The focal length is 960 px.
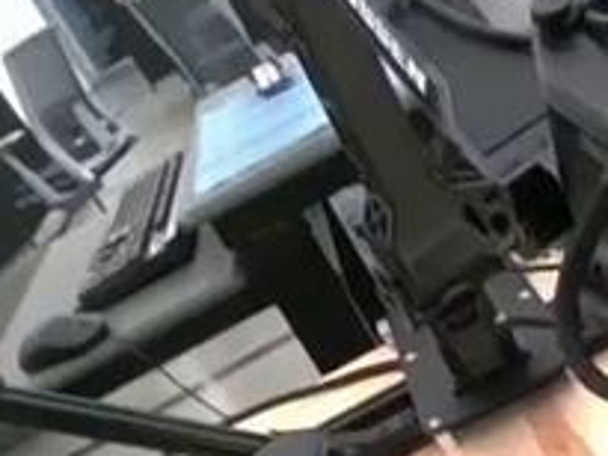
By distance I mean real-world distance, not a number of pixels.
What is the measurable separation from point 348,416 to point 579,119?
1.614 feet

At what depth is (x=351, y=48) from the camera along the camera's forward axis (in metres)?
0.575

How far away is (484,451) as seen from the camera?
0.674m

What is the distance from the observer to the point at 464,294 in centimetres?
69.1

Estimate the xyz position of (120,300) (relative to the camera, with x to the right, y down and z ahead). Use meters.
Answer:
(-0.215, 0.090, 1.177)

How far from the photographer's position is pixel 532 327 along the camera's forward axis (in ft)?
2.360

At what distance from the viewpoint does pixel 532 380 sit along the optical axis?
686mm

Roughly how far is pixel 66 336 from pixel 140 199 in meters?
0.385

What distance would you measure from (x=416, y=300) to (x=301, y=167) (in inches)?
14.80

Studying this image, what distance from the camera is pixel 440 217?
64.2 centimetres

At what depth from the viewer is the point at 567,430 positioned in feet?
2.113

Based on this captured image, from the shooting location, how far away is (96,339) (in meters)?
1.080

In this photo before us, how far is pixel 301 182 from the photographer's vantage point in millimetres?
1035

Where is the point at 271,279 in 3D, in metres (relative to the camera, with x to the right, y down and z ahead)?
(-0.032, 0.059, 1.071)

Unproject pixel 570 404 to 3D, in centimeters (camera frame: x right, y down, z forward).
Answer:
(19.4, 12.8, 66.9)
